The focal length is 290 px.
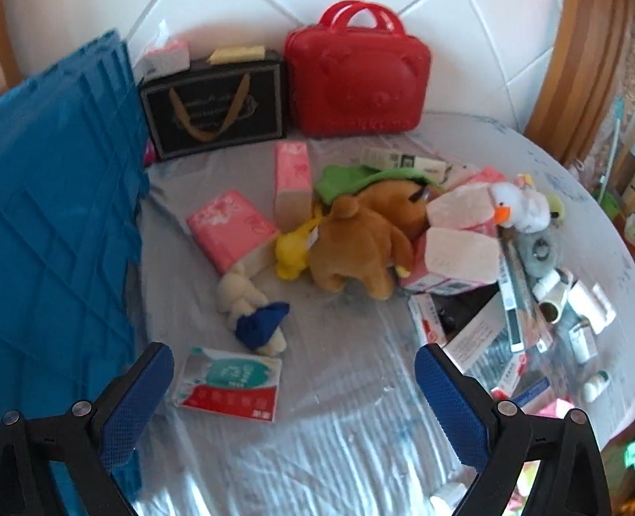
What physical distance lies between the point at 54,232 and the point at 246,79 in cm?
44.8

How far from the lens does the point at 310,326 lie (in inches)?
13.58

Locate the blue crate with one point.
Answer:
(24, 243)

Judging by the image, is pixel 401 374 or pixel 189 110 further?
pixel 189 110

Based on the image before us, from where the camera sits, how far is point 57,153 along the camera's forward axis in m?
0.141

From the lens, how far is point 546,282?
0.342 m

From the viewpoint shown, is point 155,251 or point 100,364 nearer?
point 100,364

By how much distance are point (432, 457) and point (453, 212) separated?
283 millimetres

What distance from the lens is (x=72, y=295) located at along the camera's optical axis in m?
0.148

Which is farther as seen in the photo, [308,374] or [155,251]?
[155,251]

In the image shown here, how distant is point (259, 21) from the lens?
0.462 meters

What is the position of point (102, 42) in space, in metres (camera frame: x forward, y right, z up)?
(0.216, -0.263, 0.274)

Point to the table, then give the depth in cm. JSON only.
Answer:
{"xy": [347, 448], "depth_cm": 26.1}

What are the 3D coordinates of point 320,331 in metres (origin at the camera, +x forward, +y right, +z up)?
(0.342, 0.004, -0.087)

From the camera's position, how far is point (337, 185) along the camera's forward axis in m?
0.465

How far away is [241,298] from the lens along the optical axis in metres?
0.318

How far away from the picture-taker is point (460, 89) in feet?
2.336

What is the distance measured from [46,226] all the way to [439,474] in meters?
0.421

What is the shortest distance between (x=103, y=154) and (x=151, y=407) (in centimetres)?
25.8
